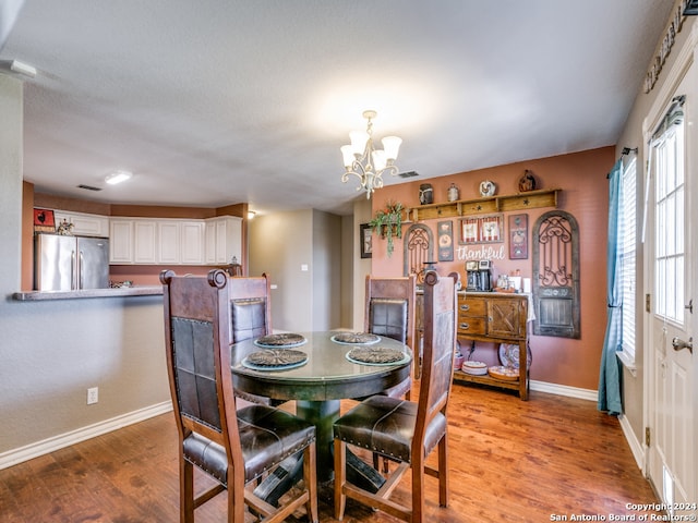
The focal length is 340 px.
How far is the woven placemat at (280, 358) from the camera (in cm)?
169.8
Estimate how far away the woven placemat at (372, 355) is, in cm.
176.6
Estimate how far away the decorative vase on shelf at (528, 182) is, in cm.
356.4
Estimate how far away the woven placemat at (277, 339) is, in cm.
210.9
